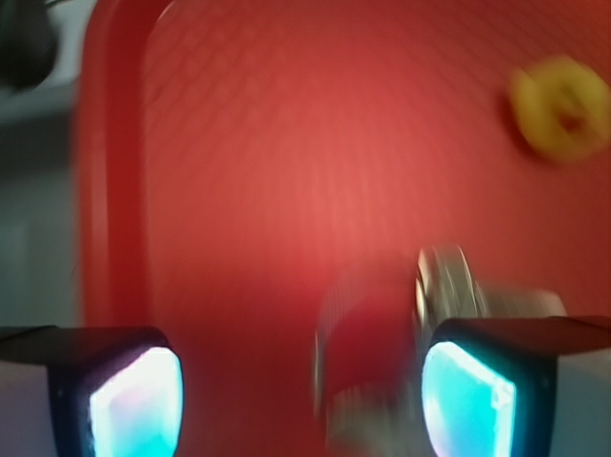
distance camera to the point at [268, 174]: 12.0 centimeters
the point at [467, 236] → the point at [422, 344] length: 4.2 centimeters
the point at [144, 86] z distance from camera: 12.2 centimeters
the point at [467, 236] range from camera: 11.8 centimeters
the point at [281, 139] camera distance: 12.1 centimeters
